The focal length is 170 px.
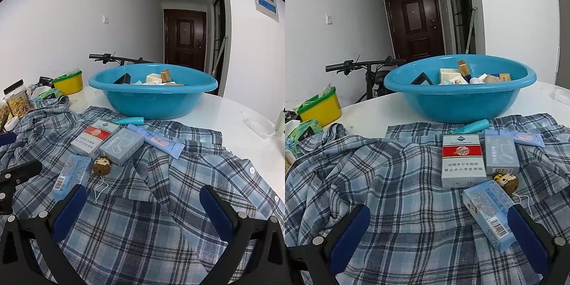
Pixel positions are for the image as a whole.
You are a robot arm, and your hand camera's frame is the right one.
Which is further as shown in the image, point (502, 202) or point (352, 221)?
point (502, 202)

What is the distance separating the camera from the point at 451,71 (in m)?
0.439

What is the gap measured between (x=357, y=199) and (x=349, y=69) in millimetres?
770

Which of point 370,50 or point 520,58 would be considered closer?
point 520,58

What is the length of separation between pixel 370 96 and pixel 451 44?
2744 mm

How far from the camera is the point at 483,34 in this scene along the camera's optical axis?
1266mm

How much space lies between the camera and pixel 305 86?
0.724 meters

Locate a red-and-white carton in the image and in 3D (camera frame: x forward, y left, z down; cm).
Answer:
(462, 161), at (21.3, -4.6, 2.5)

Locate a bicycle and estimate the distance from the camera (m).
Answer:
(366,68), 0.832 m

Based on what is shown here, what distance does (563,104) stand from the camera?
0.356 m

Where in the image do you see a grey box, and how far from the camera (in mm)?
[501,154], 214 mm

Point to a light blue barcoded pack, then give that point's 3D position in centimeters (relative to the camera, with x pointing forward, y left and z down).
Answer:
[489,212], at (14.9, -6.3, 7.1)

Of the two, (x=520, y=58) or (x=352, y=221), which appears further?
(x=520, y=58)

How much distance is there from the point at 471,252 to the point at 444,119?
0.236 m

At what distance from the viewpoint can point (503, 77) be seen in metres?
0.376

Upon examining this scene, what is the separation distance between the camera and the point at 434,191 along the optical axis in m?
0.205

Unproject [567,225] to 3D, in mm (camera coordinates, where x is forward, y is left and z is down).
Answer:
(122, -161, 93)

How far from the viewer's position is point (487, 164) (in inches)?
8.12

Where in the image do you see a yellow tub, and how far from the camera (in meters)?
(321,107), 0.414 meters

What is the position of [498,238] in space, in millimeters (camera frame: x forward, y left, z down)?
(125, -65, 88)

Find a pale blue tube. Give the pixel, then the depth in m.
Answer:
(529, 138), 0.242 m

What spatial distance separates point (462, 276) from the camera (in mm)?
119

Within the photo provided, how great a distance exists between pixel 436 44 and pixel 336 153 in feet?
13.503
